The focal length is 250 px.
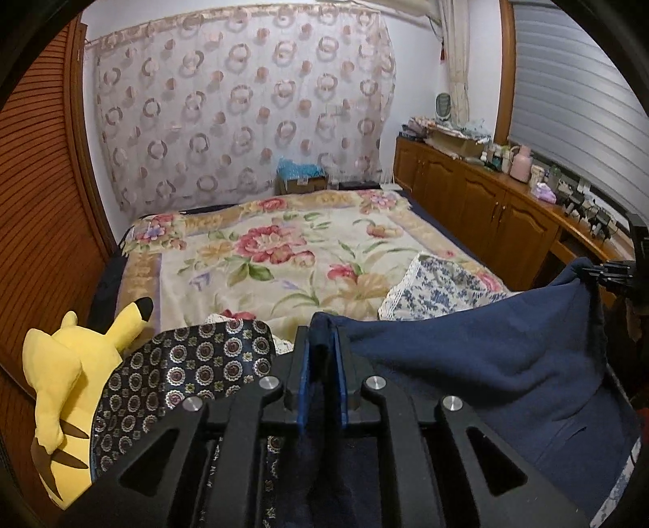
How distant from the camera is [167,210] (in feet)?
5.185

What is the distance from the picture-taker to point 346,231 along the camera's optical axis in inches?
39.22

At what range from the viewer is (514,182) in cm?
110.6

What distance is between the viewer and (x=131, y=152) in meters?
1.215

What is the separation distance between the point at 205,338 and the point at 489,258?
157.6cm

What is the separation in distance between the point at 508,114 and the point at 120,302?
7.760 feet

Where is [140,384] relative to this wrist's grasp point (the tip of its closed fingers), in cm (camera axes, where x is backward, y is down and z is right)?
(-1.1, 5.4, -14.2)

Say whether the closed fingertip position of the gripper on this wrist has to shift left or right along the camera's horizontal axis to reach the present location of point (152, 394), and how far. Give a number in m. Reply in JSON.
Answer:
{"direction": "left", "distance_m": 0.125}

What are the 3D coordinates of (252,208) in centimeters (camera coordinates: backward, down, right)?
(-111.6, -29.0, -32.6)

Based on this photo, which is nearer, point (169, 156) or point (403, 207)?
point (403, 207)

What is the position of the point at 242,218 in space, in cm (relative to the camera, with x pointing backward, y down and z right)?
(-105.5, -23.2, -35.4)

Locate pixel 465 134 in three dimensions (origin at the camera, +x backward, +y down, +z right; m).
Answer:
(-1.239, -0.874, 0.924)

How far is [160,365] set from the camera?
0.154 metres

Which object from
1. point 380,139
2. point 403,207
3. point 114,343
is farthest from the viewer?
point 380,139

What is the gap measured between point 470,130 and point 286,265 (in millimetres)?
1581

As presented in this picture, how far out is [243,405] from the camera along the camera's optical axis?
6.2 centimetres

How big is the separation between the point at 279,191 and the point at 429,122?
122.3 centimetres

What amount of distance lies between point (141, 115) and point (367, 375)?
6.294 ft

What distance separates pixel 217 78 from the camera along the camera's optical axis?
1.166 metres

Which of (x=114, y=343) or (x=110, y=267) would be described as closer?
(x=114, y=343)

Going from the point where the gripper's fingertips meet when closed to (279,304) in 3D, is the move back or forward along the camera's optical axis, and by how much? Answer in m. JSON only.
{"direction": "forward", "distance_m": 0.531}

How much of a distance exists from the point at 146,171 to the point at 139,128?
333 mm

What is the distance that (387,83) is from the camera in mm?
1501

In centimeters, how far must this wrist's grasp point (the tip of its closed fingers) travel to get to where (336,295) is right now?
57.1

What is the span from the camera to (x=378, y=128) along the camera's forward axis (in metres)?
1.712

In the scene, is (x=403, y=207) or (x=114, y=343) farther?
(x=403, y=207)

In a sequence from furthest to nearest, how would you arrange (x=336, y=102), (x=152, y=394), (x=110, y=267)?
(x=336, y=102)
(x=110, y=267)
(x=152, y=394)
